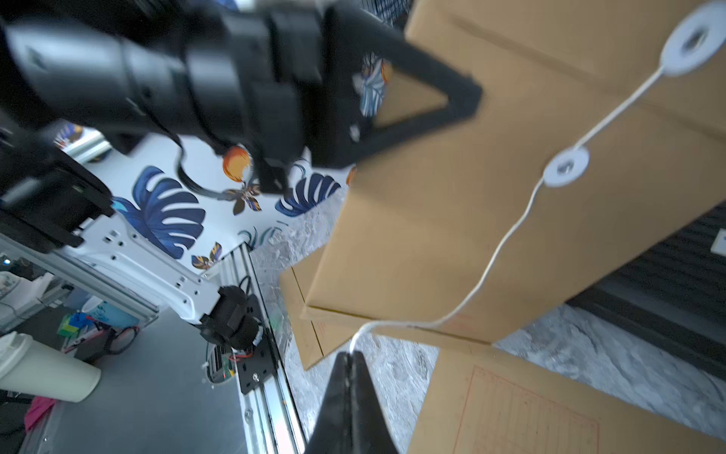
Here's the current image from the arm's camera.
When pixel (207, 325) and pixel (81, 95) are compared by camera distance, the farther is pixel (207, 325).
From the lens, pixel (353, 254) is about 21cm away.
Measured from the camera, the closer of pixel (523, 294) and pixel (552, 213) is pixel (552, 213).
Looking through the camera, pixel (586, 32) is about 11cm away.
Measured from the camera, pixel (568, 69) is 12cm away.
